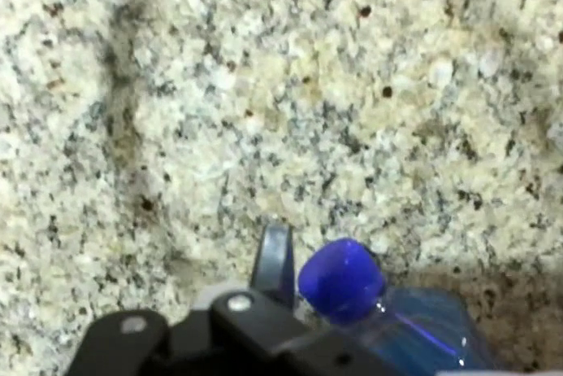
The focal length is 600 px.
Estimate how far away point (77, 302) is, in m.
0.274
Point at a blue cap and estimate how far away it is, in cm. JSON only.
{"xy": [343, 280], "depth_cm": 22.9}
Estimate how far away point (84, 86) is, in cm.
24.4
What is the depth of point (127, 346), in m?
0.101
